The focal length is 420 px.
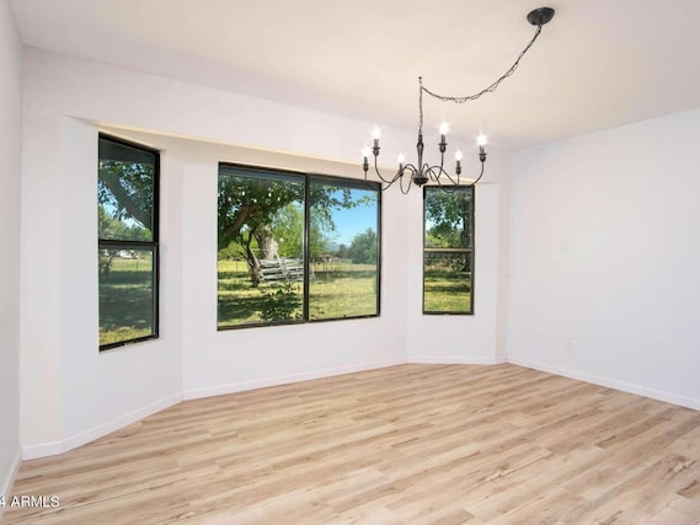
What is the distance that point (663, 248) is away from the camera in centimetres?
391

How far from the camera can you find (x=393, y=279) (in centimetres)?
518

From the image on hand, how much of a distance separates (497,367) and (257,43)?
4.37m

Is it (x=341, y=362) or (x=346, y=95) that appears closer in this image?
(x=346, y=95)

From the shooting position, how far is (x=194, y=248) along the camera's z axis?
3953 mm

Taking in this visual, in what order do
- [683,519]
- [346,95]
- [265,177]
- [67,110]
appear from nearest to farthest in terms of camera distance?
[683,519] → [67,110] → [346,95] → [265,177]

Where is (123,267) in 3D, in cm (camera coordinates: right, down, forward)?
(-184, 4, 347)

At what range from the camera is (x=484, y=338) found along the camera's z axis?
526 centimetres

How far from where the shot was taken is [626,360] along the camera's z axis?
13.7 ft

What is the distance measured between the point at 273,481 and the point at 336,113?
10.4 feet

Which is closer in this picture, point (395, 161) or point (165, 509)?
point (165, 509)

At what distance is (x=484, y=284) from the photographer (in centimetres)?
528

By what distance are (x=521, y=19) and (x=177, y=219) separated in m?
3.11

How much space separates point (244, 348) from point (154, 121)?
222 centimetres

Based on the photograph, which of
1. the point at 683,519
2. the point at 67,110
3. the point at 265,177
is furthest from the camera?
the point at 265,177

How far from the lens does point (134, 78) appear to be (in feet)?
10.4

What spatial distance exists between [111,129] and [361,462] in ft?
9.92

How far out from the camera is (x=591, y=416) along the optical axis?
3526 mm

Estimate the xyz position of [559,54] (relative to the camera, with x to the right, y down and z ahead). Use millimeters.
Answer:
(1408, -1398, 2759)

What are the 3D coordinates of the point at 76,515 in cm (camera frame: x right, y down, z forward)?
(-140, 130, 219)

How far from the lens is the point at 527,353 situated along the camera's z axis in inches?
204

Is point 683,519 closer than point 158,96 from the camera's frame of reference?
Yes

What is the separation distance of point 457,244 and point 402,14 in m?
3.37
